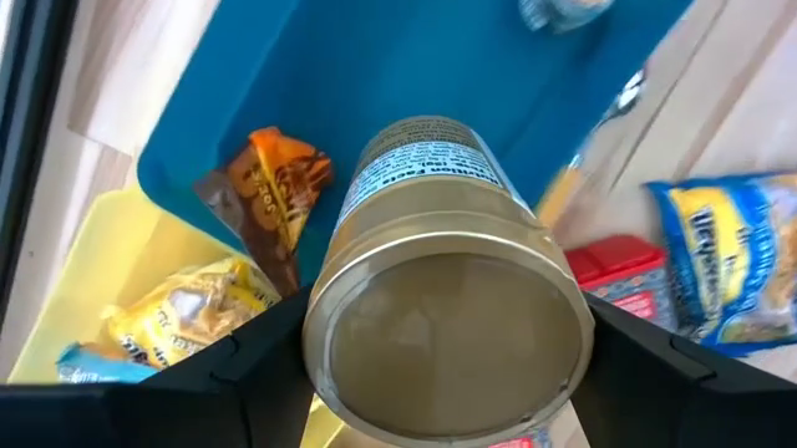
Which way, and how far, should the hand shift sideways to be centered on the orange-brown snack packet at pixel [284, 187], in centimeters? Probably 7.2 centimeters to the left.
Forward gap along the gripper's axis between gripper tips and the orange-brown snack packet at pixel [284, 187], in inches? About 4.2 inches, forward only.
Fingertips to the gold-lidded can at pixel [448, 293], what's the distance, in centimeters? Approximately 3.6 centimeters.
